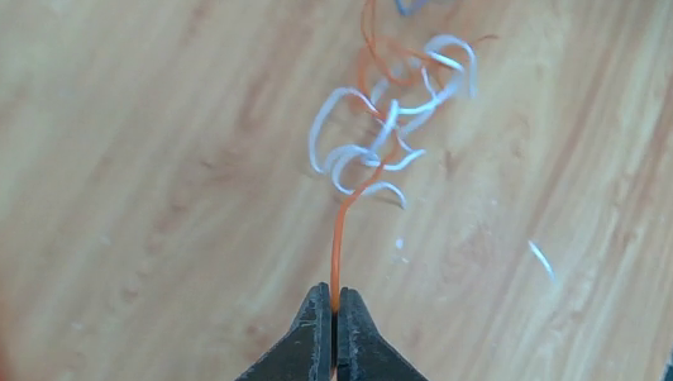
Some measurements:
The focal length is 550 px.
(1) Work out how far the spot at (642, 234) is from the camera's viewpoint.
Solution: 40.8 cm
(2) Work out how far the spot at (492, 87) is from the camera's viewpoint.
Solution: 44.5 cm
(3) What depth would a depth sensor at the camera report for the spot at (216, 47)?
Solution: 45.7 cm
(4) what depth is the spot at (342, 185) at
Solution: 42.1 cm
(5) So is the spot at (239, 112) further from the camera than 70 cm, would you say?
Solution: no
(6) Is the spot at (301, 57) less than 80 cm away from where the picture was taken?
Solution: yes
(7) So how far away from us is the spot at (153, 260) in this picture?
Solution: 40.5 cm
